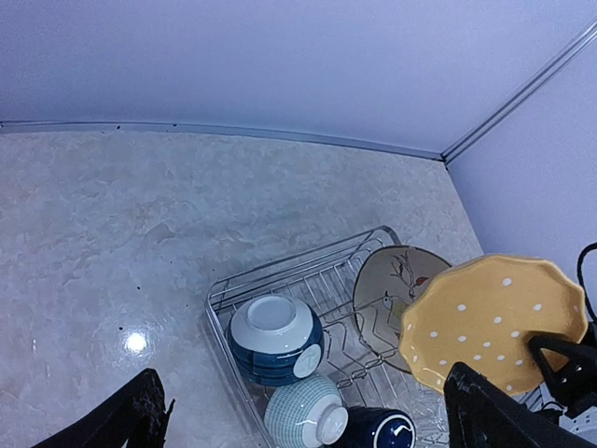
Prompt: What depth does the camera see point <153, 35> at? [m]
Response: 0.379 m

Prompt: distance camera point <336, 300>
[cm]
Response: 52.6 cm

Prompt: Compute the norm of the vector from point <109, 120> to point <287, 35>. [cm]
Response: 33.8 cm

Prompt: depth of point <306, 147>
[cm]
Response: 65.6 cm

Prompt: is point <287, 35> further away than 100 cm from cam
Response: no

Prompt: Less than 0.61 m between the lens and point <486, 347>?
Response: yes

